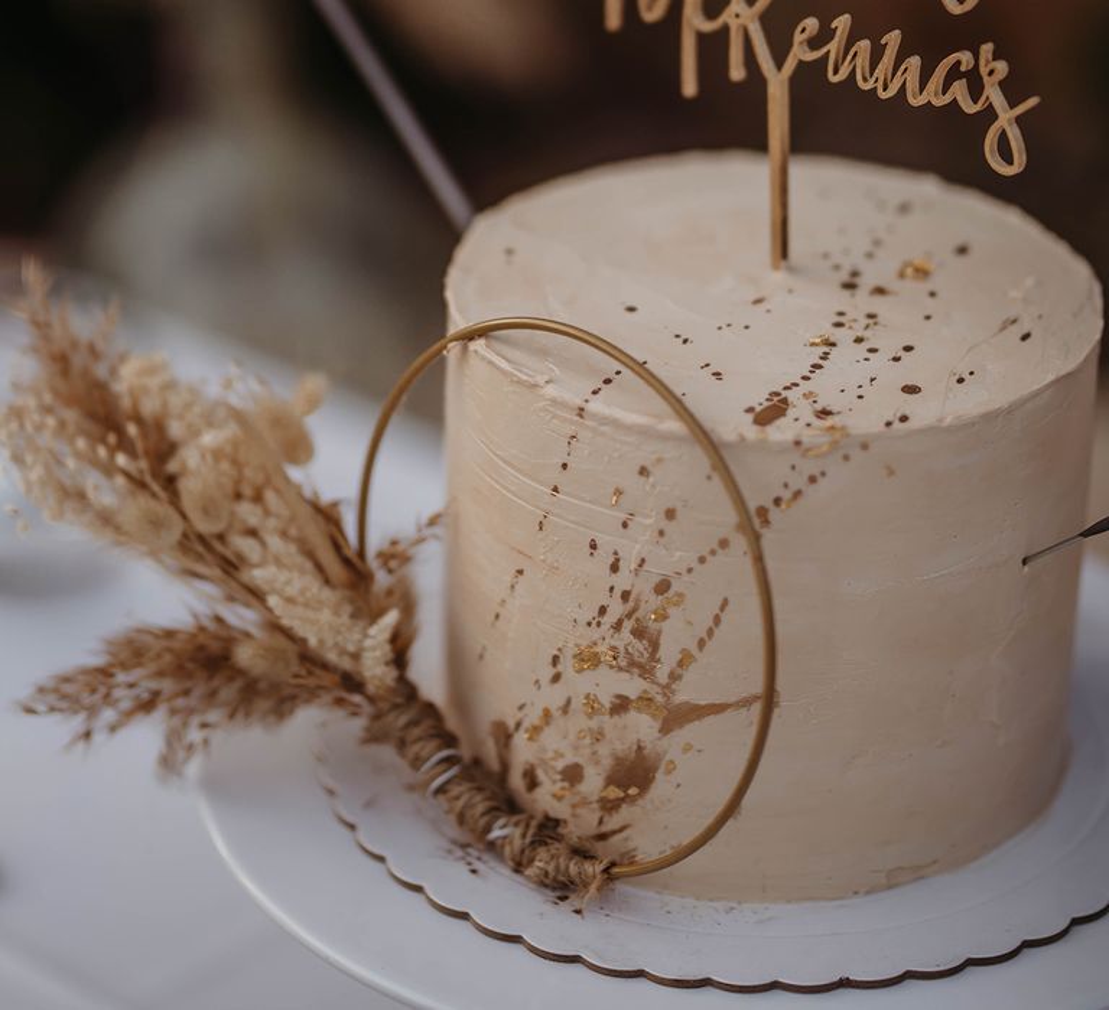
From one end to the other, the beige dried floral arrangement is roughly 9.5 inches.
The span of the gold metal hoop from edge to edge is 5.3 inches.
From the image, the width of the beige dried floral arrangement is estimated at 4.8 inches.
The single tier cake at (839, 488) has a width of 6.7 inches.
